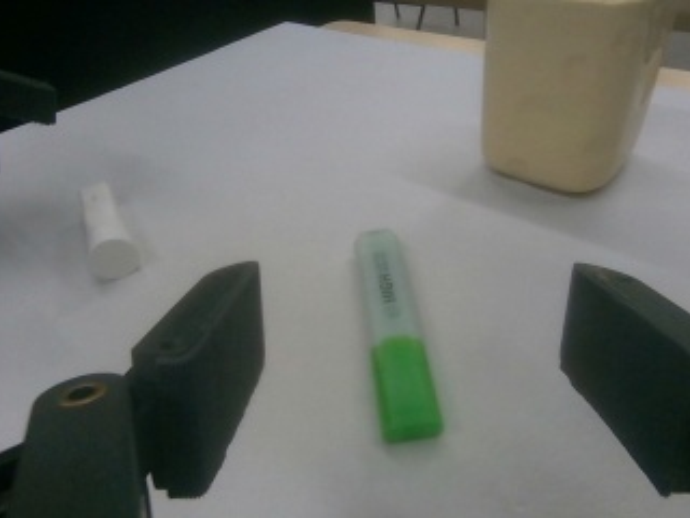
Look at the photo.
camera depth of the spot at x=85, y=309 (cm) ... 26.8
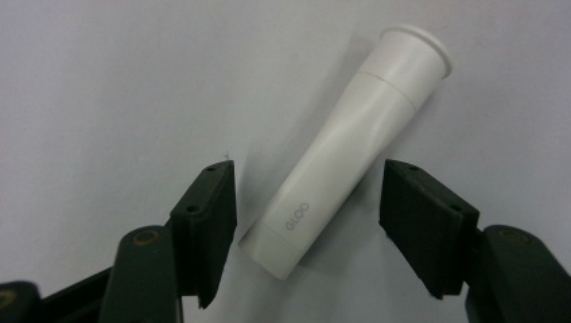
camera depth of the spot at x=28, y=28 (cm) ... 12.3
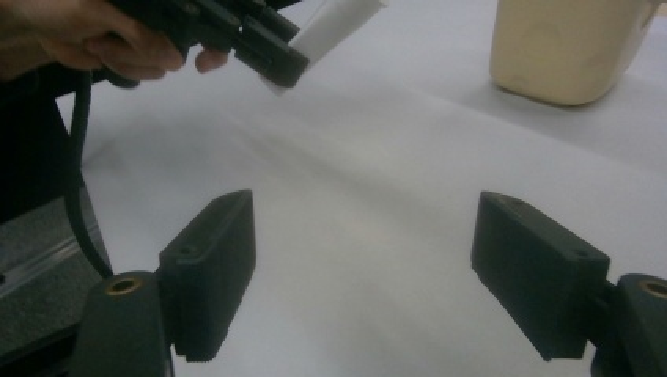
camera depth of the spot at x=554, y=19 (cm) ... 21.7
